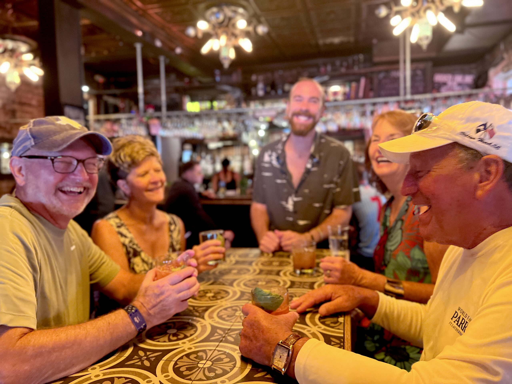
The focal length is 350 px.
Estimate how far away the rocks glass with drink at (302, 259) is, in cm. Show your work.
Endpoints: (304, 241), (304, 273)
True size ≈ 17.0 cm
Size in the image = 273 - 241 = 32 px
Depth = focal length * true size / size in the image = 350 * 17.0 / 32 = 185.9 cm
